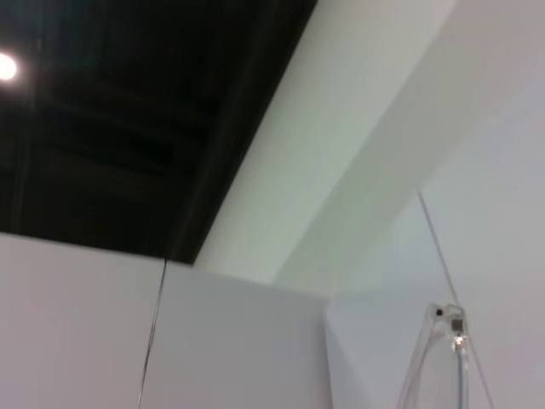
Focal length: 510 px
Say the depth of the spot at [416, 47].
39.1in
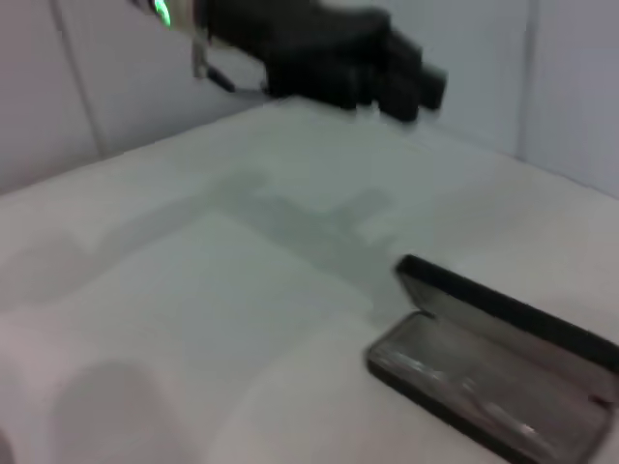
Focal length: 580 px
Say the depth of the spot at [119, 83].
29.6in
